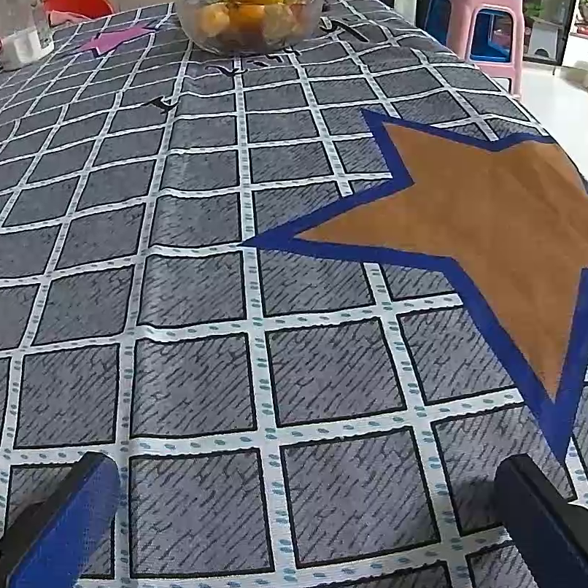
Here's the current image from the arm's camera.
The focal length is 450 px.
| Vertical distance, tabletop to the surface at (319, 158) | 0 centimetres |
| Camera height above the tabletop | 11 centimetres |
